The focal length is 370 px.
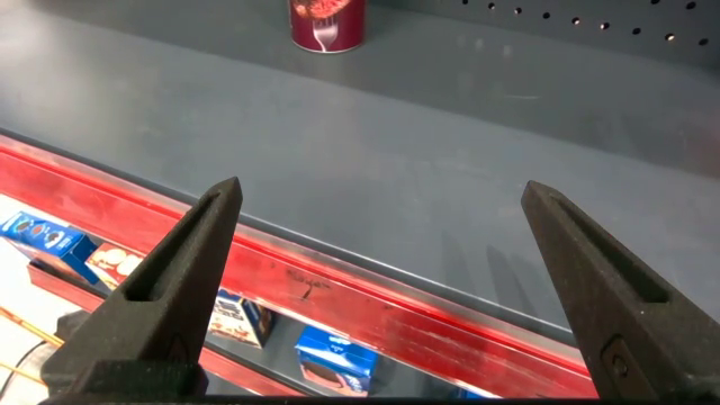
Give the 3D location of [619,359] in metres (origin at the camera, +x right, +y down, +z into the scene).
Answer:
(0.055, 0.033, 0.078)

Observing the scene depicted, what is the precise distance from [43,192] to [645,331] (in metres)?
0.301

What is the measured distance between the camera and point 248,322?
0.465 m

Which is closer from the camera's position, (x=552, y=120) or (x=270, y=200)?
(x=270, y=200)

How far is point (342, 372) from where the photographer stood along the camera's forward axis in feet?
1.409

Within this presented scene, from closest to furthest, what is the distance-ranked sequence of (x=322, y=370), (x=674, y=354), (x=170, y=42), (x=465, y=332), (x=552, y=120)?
1. (x=674, y=354)
2. (x=465, y=332)
3. (x=552, y=120)
4. (x=170, y=42)
5. (x=322, y=370)

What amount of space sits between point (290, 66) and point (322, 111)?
0.062 m

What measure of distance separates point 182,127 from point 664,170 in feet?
1.001

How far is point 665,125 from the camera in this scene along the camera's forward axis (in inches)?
9.91

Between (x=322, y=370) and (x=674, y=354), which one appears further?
(x=322, y=370)

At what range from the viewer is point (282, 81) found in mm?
278

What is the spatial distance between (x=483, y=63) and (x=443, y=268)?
196 millimetres

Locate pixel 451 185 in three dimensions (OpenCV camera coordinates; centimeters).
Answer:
(5.4, -1.1, 21.6)

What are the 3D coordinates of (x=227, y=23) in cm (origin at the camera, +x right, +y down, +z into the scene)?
(-11.9, -16.4, 33.2)

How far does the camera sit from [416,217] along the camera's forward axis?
20.1 cm

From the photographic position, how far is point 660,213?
0.669 feet

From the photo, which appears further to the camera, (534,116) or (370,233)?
(534,116)

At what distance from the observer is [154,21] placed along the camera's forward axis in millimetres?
330

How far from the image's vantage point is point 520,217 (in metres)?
0.202

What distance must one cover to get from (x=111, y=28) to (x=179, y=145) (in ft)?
0.601

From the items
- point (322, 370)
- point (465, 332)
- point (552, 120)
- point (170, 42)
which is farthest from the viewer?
point (322, 370)

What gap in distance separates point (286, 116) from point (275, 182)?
0.061 metres

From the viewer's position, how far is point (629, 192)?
21.3 centimetres
